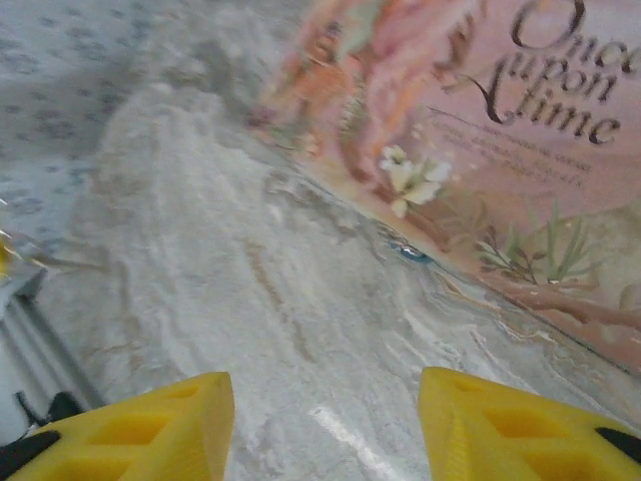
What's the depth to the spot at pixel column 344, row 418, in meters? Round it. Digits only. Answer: 0.27
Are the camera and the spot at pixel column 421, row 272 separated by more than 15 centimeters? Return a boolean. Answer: True
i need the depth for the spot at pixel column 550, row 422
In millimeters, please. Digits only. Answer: 67
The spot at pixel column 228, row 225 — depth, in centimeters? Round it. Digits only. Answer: 36
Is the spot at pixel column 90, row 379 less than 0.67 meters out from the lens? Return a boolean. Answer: True
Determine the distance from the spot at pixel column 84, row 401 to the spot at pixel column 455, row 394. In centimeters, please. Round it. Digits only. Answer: 48
